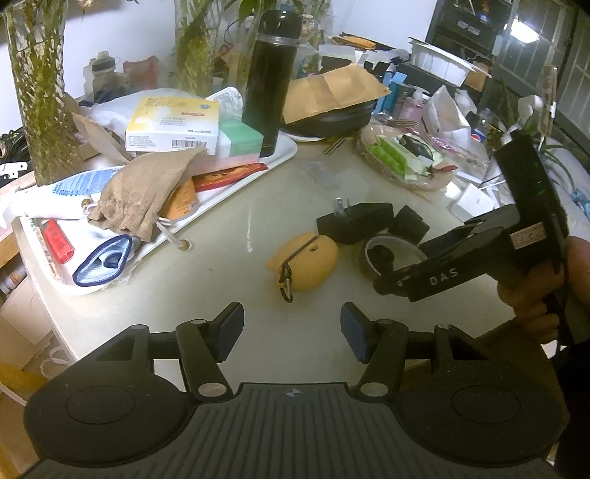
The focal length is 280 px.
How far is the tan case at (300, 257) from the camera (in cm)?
27.0
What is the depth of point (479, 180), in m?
0.552
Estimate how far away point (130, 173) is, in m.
0.234
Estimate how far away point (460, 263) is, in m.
0.162
